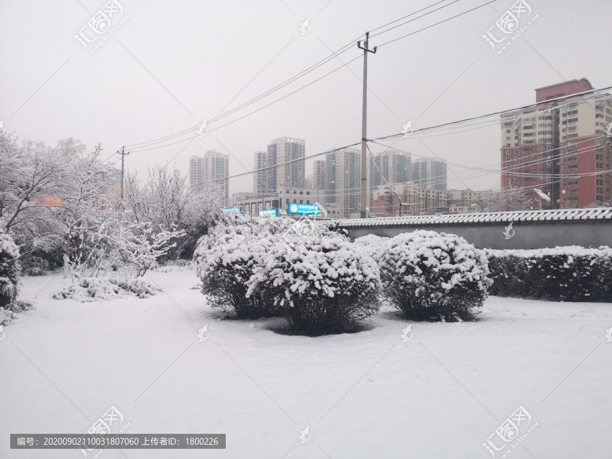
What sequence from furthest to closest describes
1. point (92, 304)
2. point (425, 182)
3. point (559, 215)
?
point (425, 182), point (559, 215), point (92, 304)

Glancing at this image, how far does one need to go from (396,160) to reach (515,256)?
2785 centimetres

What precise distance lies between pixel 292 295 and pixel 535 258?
24.5ft

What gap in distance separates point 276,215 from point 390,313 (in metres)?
15.4

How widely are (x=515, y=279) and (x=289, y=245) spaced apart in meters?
7.47

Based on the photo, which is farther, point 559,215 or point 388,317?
point 559,215

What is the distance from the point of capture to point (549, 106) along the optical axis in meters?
15.9

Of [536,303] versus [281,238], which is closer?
[281,238]

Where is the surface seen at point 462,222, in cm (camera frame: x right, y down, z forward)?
(596, -26, 1510)

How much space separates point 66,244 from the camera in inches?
446

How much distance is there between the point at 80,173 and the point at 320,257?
8.22 m

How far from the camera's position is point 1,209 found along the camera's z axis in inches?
253

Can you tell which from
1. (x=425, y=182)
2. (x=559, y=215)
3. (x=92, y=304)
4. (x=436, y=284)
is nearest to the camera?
(x=436, y=284)

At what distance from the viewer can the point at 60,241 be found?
11812mm

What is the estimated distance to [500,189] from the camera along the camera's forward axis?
4612 centimetres

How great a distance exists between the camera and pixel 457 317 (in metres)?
7.12

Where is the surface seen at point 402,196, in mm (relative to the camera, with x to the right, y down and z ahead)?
(12964, -4458, 53156)

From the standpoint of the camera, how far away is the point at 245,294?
22.5ft

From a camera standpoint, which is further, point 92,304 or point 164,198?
point 164,198

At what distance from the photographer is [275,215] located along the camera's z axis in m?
22.6

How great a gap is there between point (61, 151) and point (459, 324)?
36.5ft

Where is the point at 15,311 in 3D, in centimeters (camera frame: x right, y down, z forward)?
(-506, 143, 691)

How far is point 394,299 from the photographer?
295 inches
